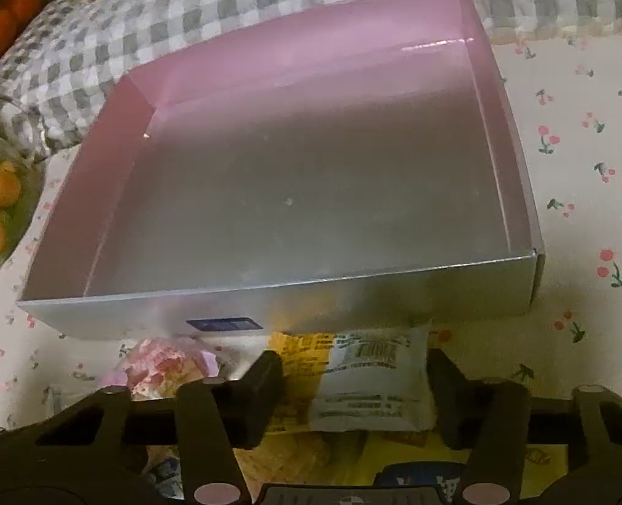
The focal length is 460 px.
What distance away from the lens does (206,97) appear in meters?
0.329

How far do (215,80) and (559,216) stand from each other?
0.829 ft

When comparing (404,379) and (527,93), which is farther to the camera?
(527,93)

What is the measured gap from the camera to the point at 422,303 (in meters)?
0.161

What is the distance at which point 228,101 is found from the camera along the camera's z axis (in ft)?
1.037

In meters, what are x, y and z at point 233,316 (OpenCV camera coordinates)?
(-0.032, 0.026, 0.185)

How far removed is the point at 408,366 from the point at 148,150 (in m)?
0.256

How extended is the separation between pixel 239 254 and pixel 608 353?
0.582 feet

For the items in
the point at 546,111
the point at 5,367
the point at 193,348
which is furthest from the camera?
the point at 5,367

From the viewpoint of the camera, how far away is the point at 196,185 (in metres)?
0.277

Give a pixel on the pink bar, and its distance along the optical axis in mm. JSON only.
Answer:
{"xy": [162, 367], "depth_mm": 178}

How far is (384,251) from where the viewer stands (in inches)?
8.01

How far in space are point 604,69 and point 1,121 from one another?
1.669 ft

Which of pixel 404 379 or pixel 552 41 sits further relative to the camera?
pixel 552 41

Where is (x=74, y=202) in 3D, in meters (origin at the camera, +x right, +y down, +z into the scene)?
(-0.151, -0.031, 0.263)

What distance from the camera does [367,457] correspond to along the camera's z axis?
0.142m

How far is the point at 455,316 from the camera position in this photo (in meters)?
0.170

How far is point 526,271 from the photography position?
0.138m
